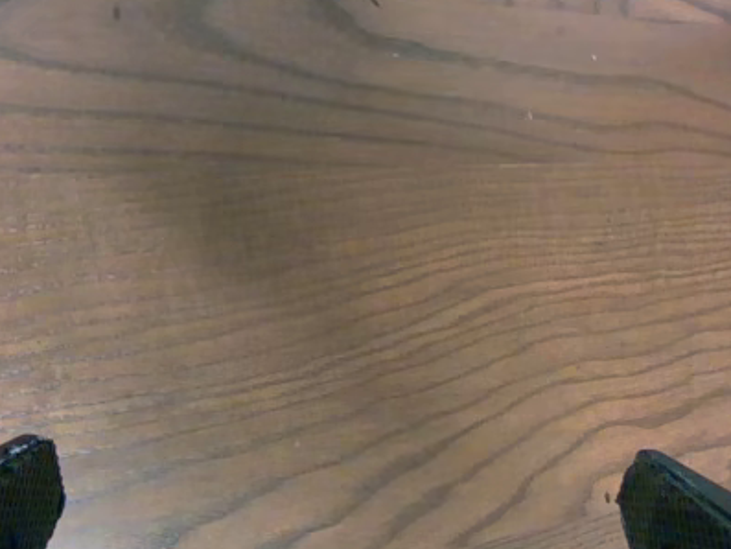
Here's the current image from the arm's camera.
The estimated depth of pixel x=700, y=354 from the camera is 360 mm.
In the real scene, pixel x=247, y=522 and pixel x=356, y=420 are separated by 65 mm, point to point.
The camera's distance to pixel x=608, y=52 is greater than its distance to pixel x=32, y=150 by 125 mm.
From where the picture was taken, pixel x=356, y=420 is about 281 mm away.
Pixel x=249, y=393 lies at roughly 266 mm from the camera.
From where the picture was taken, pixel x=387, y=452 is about 283 mm away.
